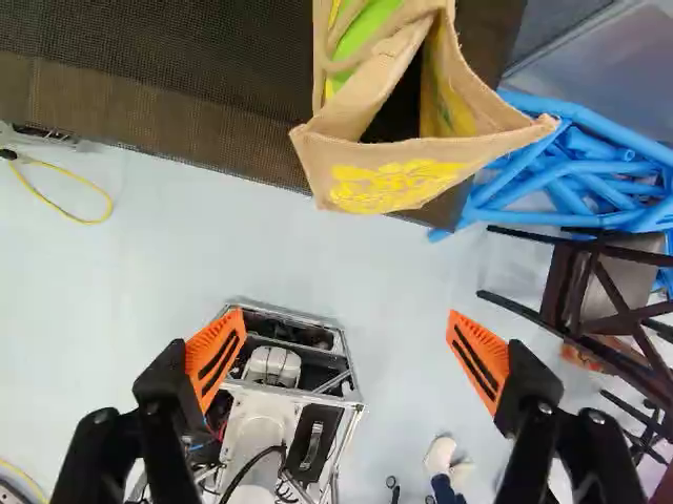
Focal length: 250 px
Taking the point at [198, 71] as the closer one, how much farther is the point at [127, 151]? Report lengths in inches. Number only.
22.2
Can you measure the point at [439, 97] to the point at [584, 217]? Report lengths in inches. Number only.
51.1
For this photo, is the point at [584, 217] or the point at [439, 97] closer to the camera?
point at [439, 97]
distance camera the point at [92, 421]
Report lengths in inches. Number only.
3.8
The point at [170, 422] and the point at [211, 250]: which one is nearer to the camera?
point at [170, 422]
